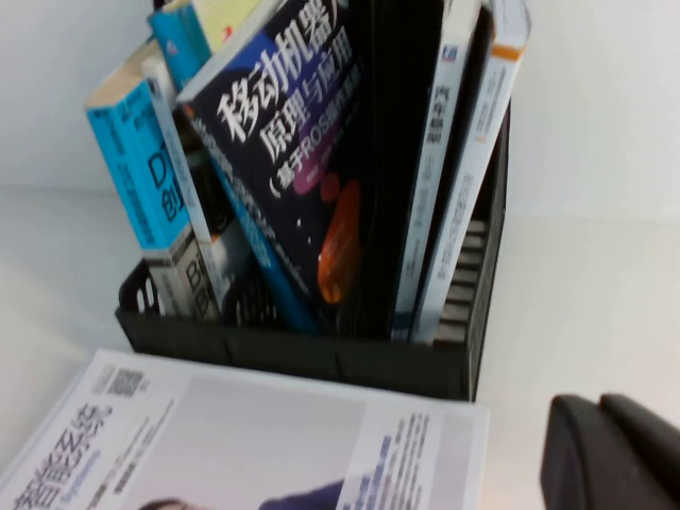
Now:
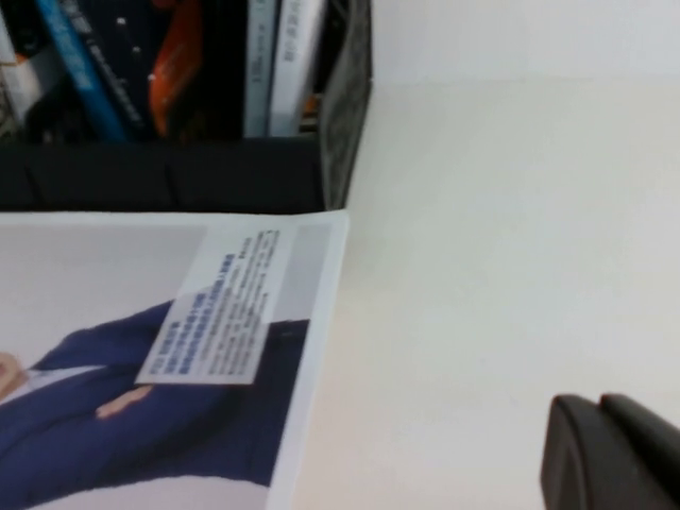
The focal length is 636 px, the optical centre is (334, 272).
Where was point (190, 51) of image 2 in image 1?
[350, 225]
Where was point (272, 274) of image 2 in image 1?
[424, 465]
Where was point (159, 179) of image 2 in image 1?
[329, 361]
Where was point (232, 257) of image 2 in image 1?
[389, 440]
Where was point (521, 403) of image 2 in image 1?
out of view
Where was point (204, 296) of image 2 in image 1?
[368, 481]
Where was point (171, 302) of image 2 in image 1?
[342, 481]
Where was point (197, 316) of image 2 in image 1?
[363, 501]
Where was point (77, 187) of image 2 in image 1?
[261, 358]
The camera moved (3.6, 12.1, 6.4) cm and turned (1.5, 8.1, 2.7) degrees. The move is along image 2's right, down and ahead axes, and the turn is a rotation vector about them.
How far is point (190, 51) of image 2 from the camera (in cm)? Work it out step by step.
Match in image 1: (350, 225)
Lens distortion: small
With the camera's turn undone = (350, 225) rotated by (-1.5, -8.1, -2.7) degrees = (258, 243)
Shift in y = 243 - 51 = 192 px
Pixels from centre = 243 - 272 = -29 px
Depth = (focal length * move down - pixels from centre * move ahead) / shift = (636 * 12.1 - (-29) * 6.4) / 192 = (7695.6 - (-185.6)) / 192 = 7881.2 / 192 = 41.0 cm
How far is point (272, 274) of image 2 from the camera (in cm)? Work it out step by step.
Match in image 1: (424, 465)
Lens distortion: small
With the camera's turn undone = (424, 465) rotated by (-1.5, -8.1, -2.7) degrees = (343, 479)
Shift in y = 479 - 274 = 205 px
Pixels from centre = 479 - 272 = 207 px
Depth = (focal length * move down - pixels from centre * move ahead) / shift = (636 * 12.1 - 207 * 6.4) / 205 = (7695.6 - 1324.8) / 205 = 6370.8 / 205 = 31.1 cm
